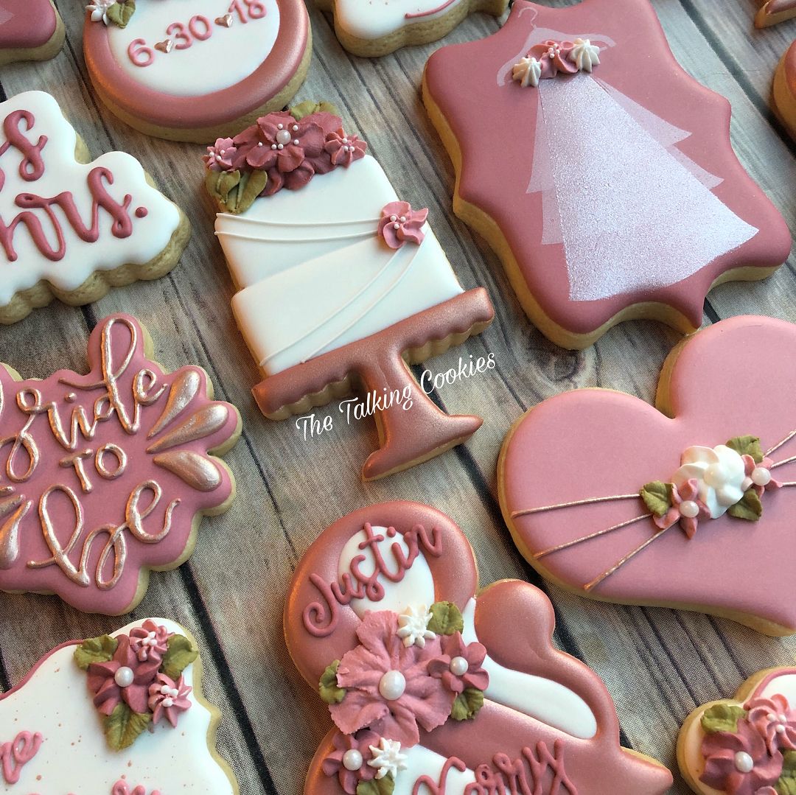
**how far away is the green fondant leaf at pixel (312, 109) from the camera in this shot
Use cm. Number only.**
31.2

**In this picture, how far from the camera is the rose gold piped line at pixel (571, 505) (cm)? Number only.**
28.2

**How far does the rose gold piped line at pixel (571, 505) extend at its longest (cm)? Number only.**
3.2

